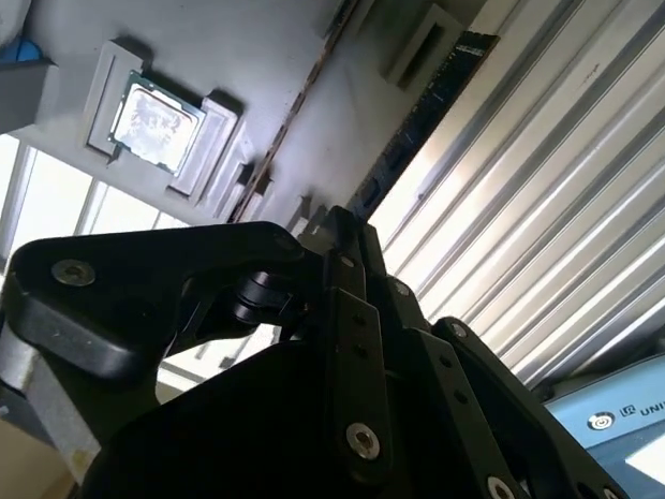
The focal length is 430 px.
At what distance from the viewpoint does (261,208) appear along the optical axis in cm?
23.1

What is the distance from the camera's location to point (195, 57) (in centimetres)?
19.7

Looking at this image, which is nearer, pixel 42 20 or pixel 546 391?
pixel 42 20

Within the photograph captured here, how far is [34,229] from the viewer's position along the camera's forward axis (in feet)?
0.823

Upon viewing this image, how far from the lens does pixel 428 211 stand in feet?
0.804

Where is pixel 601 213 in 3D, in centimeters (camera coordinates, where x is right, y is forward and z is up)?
(15.6, 24.5, 2.1)

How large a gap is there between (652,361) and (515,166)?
0.525 ft

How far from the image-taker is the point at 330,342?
0.079 metres

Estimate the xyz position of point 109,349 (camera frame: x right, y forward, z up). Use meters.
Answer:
(-0.034, 0.064, -0.015)

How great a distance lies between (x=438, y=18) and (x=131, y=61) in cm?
13.6

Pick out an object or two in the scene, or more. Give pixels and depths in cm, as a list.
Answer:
- ram (430, 111): 14.6 cm
- square processor chip (151, 121): 20.1 cm

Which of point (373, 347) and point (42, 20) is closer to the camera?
point (373, 347)

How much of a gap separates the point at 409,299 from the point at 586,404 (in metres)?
0.236

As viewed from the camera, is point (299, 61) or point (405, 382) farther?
point (299, 61)

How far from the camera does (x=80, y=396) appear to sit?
63 millimetres

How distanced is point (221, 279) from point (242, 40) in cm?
14.4

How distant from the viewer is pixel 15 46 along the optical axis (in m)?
0.186

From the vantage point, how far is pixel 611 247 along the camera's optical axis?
25.6 cm
